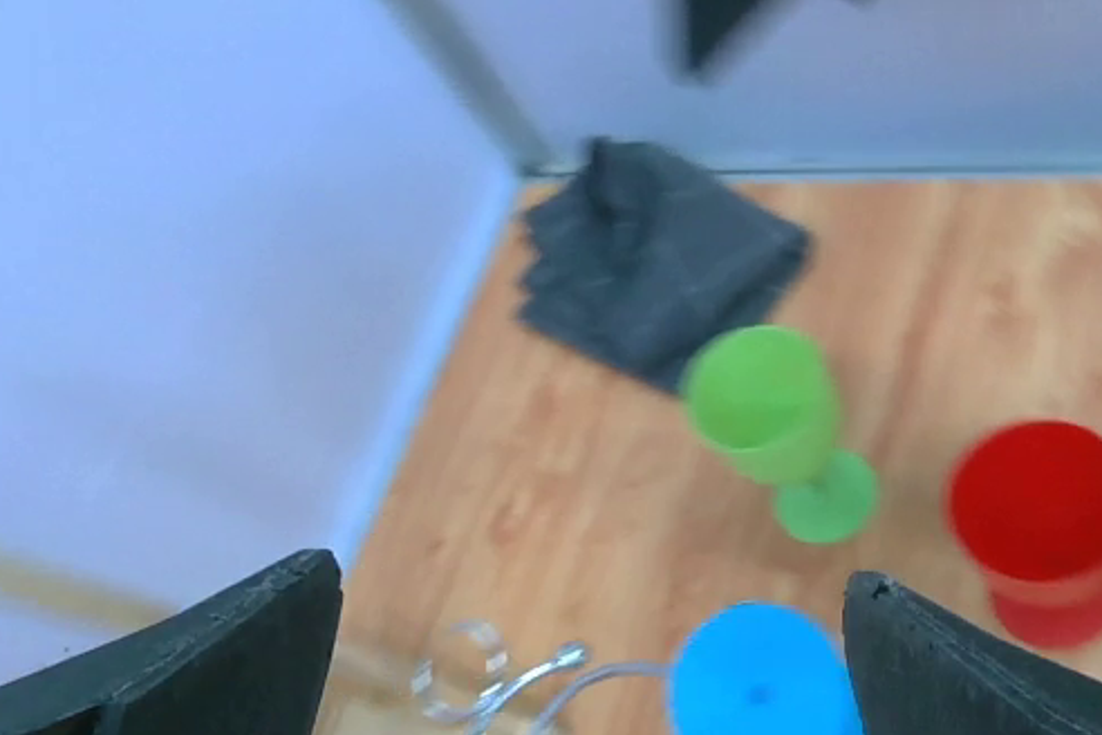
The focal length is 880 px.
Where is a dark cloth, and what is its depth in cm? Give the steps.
Location: (657, 261)
Endpoints: (603, 362), (700, 168)
Size in the image = √((700 − 603)² + (362 − 168)²) = 217 px
Physical size ≈ 19.5 cm
Depth = focal length × physical size / size in the image = 880 × 19.5 / 217 = 79.1 cm
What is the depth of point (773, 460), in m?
0.503
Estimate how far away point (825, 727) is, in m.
0.336
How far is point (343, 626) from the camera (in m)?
0.797
